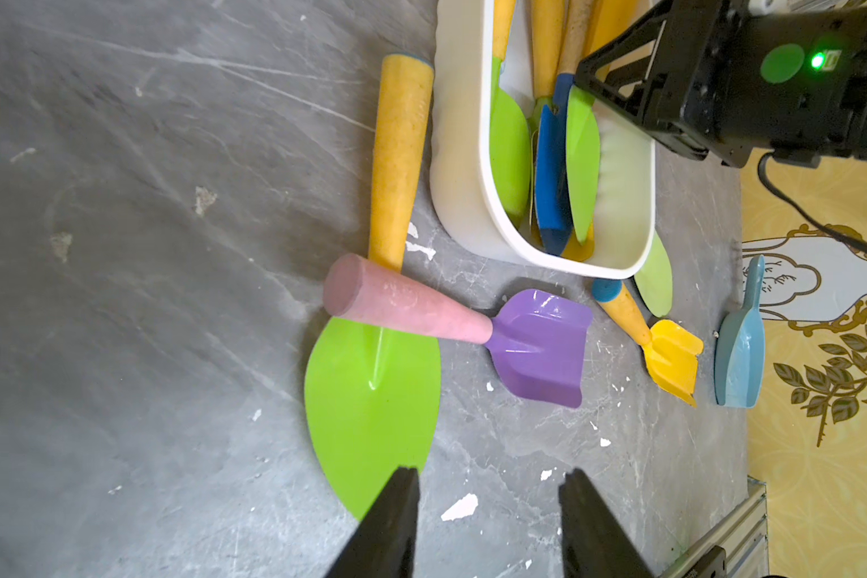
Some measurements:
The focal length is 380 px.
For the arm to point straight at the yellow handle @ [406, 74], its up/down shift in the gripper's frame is 3.4 in up.
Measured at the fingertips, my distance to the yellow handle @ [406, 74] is 6.5 in.
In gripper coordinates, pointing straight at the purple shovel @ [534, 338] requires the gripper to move down.
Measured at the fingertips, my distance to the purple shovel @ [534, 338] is 7.2 in.
